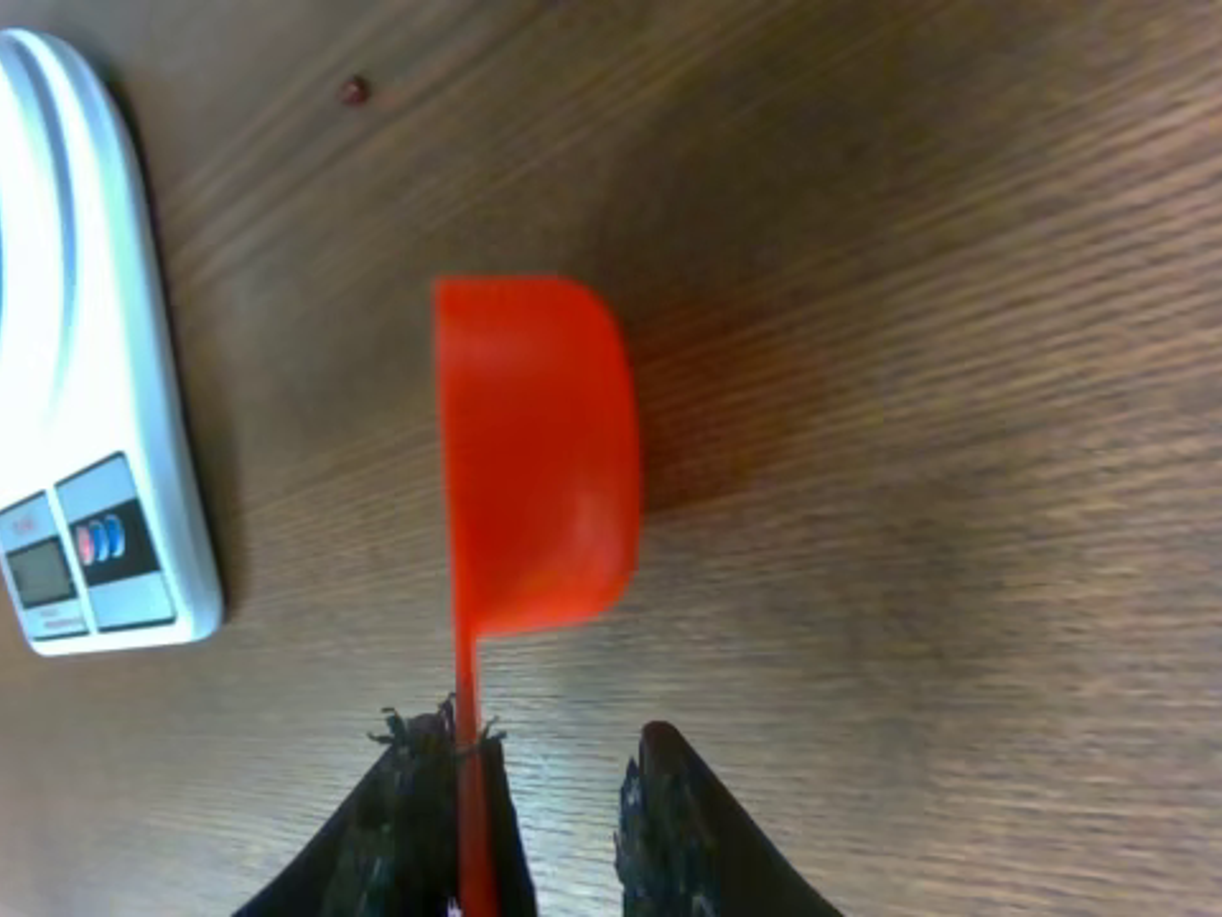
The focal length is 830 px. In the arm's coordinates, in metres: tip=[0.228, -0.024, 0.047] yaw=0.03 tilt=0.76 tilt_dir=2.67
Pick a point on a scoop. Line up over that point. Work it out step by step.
Scoop: at (538, 406)
Going straight down, the gripper lands at: (774, 640)
Offset right in the image ≈ -0.019 m
Offset up in the image ≈ 0.041 m
Image right, in the arm's axes = (cos(yaw), sin(yaw)) = (cos(0.03), sin(0.03)) = (1.000, 0.030)
Image up, in the arm's axes = (-sin(yaw), cos(yaw)) = (-0.030, 1.000)
Move = offset right · image right + offset up · image up = -0.019 · (1.000, 0.030) + 0.041 · (-0.030, 1.000) = (-0.020, 0.040) m
Goal = tip + move = (0.228, -0.024) + (-0.020, 0.040) = (0.208, 0.016) m
Length of the move = √((-0.020)² + 0.040²) = 0.045 m
Lined up already (within 0.02 m)? 0.045 ≥ 0.02, so no
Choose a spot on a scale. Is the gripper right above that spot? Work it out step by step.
Scale: at (11, 340)
Going straight down, the gripper lands at: (774, 640)
Offset right in the image ≈ -0.243 m
Offset up in the image ≈ 0.056 m
Image right, in the arm's axes = (cos(yaw), sin(yaw)) = (cos(0.03), sin(0.03)) = (1.000, 0.030)
Image up, in the arm's axes = (-sin(yaw), cos(yaw)) = (-0.030, 1.000)
Move = offset right · image right + offset up · image up = -0.243 · (1.000, 0.030) + 0.056 · (-0.030, 1.000) = (-0.245, 0.049) m
Goal = tip + move = (0.228, -0.024) + (-0.245, 0.049) = (-0.017, 0.025) m
Length of the move = √((-0.245)² + 0.049²) = 0.250 m
Lined up (within 0.02 m)? 0.250 ≥ 0.02, so no
